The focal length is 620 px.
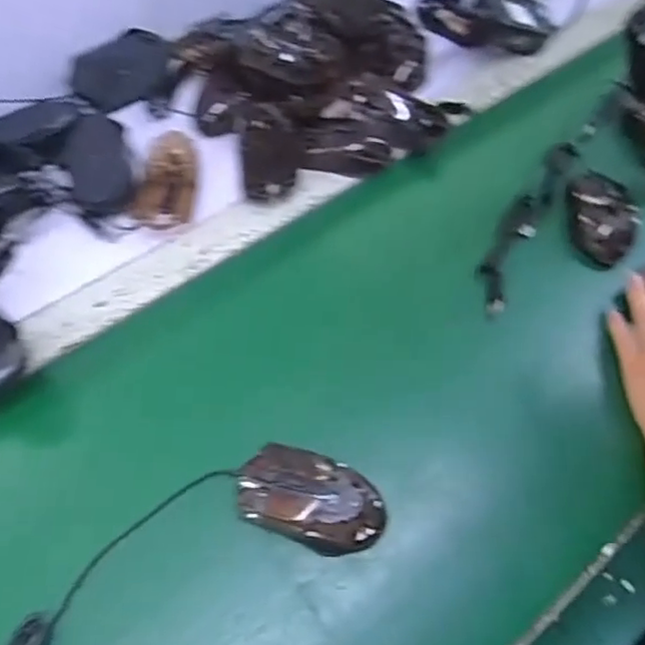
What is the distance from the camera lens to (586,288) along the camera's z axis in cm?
61.5

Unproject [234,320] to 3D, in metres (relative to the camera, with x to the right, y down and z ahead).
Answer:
(-0.080, -0.001, 0.565)

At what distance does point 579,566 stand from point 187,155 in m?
0.515

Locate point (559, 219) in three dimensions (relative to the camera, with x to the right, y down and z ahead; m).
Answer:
(0.248, -0.107, 0.652)

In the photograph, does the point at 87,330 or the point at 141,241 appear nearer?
the point at 87,330

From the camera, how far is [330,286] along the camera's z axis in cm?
56.9

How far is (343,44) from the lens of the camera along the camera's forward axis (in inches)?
28.96

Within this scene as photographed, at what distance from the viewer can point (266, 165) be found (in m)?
0.654

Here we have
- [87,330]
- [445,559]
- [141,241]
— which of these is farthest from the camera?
[141,241]

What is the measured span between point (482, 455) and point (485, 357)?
0.313 ft

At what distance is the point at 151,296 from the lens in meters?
0.572

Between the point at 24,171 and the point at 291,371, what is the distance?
1.100ft

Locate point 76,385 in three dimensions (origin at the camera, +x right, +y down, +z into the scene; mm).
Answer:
(-209, 53, 530)

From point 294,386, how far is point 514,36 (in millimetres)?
522

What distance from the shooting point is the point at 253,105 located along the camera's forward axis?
26.54 inches

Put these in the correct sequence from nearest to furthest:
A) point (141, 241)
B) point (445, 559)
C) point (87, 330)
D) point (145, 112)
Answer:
point (445, 559), point (87, 330), point (141, 241), point (145, 112)

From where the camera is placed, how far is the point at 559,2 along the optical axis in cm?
87.9

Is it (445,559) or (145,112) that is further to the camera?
(145,112)

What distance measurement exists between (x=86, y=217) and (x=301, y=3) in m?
0.376

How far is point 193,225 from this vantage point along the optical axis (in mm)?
619

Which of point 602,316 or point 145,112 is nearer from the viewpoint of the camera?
point 602,316

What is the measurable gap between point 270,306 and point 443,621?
29.2 cm

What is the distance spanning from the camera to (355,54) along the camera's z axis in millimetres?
738
